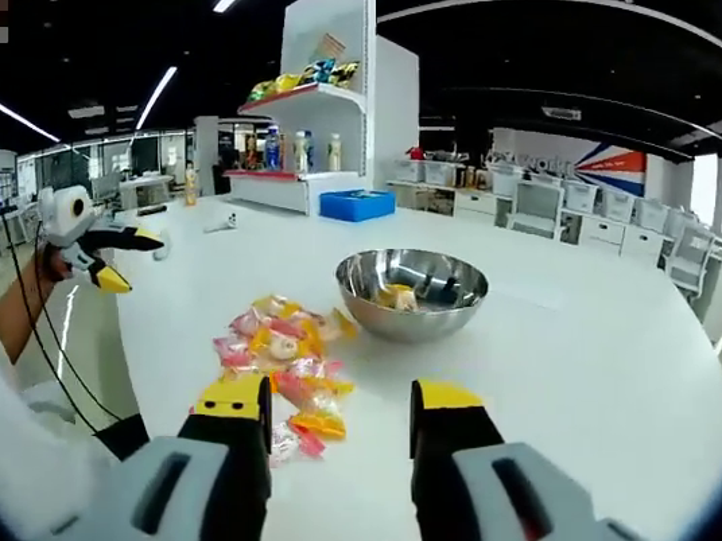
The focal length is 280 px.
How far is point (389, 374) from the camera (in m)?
0.303
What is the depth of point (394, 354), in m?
0.339
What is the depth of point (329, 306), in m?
0.459
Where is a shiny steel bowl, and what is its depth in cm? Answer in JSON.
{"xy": [449, 285], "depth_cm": 38.2}
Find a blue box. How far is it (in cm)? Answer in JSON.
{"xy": [344, 205], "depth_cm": 103.8}
